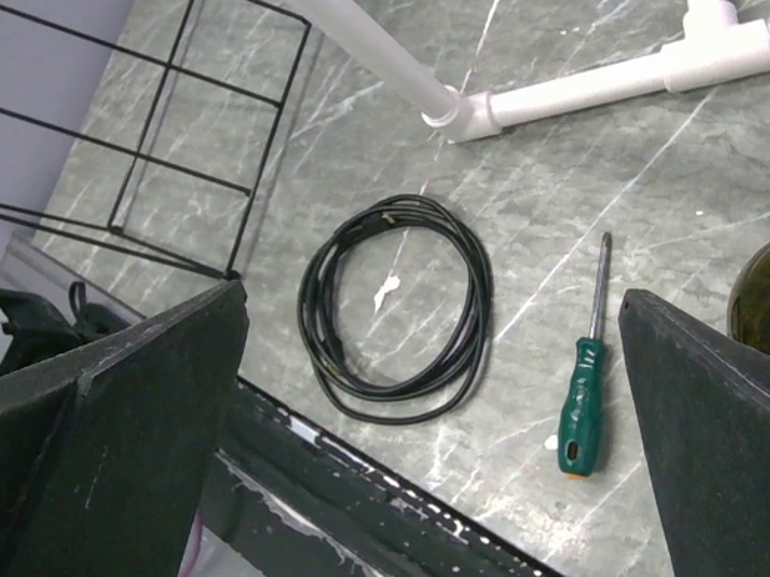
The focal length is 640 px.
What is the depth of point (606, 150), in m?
0.463
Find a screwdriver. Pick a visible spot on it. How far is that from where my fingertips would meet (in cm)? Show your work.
Where the fingertips would meet: at (430, 299), depth ≈ 14.9 cm
Screwdriver: at (580, 428), depth ≈ 40.0 cm
Forward = object depth - fingertip depth = 40.0 - 14.9 = 25.1 cm
Right of the fingertips ≈ 8.4 cm
Down from the fingertips ≈ 11.2 cm
Straight-line distance = sqrt(forward^2 + right^2 + down^2) = sqrt(25.1^2 + 8.4^2 + 11.2^2) = 28.7 cm
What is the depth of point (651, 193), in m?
0.441
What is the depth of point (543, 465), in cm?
42.9
